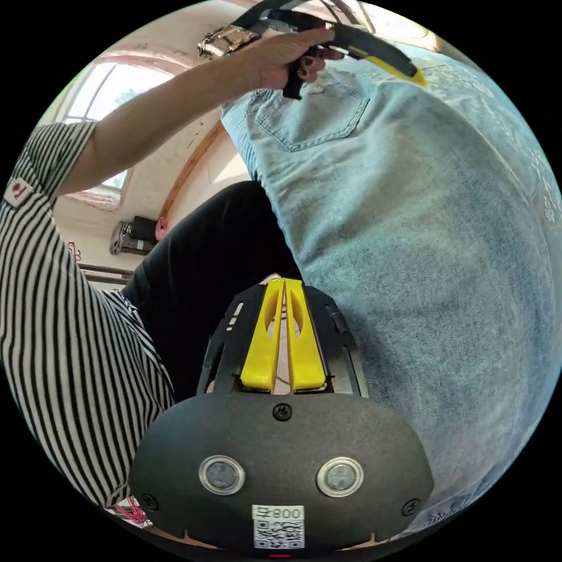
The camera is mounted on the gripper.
- What is the distance between the camera and the point at (341, 263) (centimeters)?
- Estimated at 17.6cm.
- How much farther away does the point at (263, 181) sit than the point at (354, 175) (centimeters)?
- About 6.5cm.
- Along the viewing direction, how far away is the point at (232, 172) (centimeters)?
- That's 148.0cm.
- How far off is the point at (283, 157) from the point at (341, 263) (centimeters)?
- Roughly 21.5cm.
- How far back from the lens is the point at (362, 338) (centimeters)?
- Estimated at 16.0cm.
